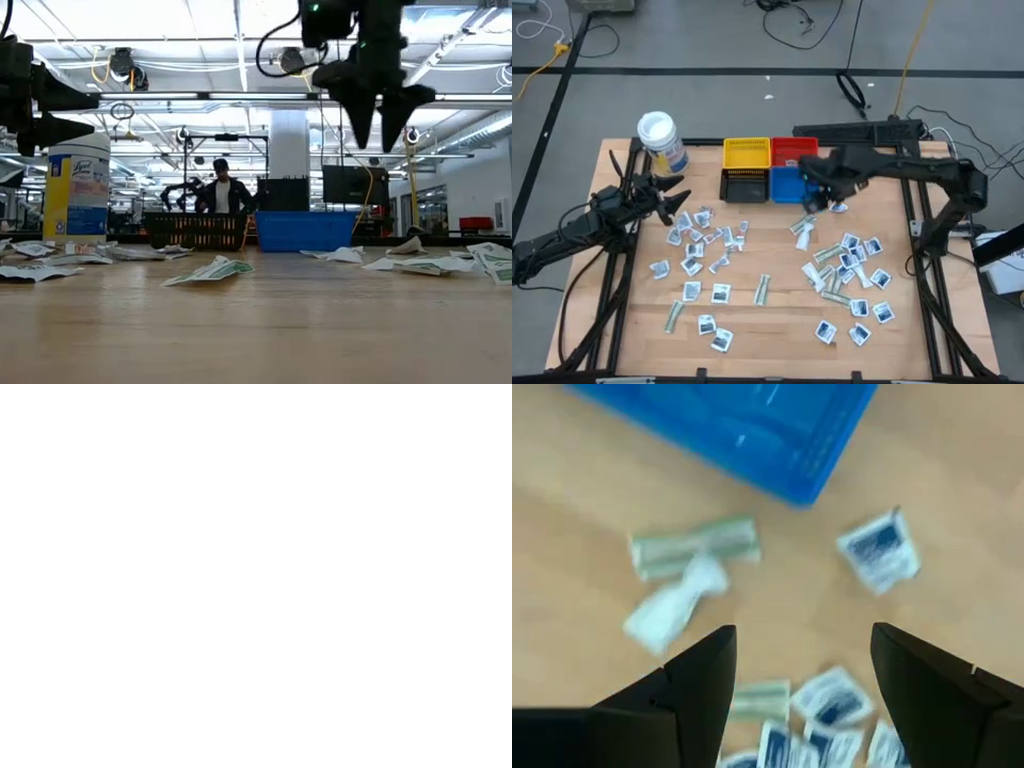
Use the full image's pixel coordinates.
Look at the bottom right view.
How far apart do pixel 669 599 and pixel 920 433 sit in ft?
0.66

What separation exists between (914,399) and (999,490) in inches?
3.32

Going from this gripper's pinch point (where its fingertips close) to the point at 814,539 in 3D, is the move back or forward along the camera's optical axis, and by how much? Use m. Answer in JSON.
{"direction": "forward", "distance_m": 0.134}

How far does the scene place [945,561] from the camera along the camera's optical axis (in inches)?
9.59

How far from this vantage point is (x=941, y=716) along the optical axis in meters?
0.07

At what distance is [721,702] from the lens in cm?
8.5

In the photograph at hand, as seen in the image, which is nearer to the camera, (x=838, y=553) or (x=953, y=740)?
(x=953, y=740)

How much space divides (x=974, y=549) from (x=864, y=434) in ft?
0.37

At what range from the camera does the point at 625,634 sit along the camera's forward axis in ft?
0.84

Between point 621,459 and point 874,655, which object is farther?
point 621,459

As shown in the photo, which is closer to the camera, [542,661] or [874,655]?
[874,655]

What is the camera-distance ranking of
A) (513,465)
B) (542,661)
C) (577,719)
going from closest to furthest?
(577,719)
(513,465)
(542,661)

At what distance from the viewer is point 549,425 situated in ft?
0.74

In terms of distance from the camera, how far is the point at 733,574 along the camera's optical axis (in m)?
0.25

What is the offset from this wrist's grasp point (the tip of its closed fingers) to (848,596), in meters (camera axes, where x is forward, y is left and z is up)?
(0.141, -0.046, 0.004)

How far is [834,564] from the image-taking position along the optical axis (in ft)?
0.81

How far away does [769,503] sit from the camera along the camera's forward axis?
23.7 centimetres

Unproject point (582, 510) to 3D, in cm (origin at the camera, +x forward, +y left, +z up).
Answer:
(24.0, 12.8, 4.5)

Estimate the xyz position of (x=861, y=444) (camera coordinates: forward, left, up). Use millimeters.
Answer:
(226, -61, 86)

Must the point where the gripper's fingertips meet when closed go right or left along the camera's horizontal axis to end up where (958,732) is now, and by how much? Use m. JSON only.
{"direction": "right", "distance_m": 0.024}

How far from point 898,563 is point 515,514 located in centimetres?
26.7

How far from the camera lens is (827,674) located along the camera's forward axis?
0.857 feet

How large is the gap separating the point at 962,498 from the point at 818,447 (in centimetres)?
11.1

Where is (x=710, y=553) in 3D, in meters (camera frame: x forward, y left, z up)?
(0.242, 0.040, 0.015)

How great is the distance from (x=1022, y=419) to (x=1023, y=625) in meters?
0.14

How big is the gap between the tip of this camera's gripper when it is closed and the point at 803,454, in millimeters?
146

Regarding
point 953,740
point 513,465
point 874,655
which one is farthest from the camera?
point 513,465
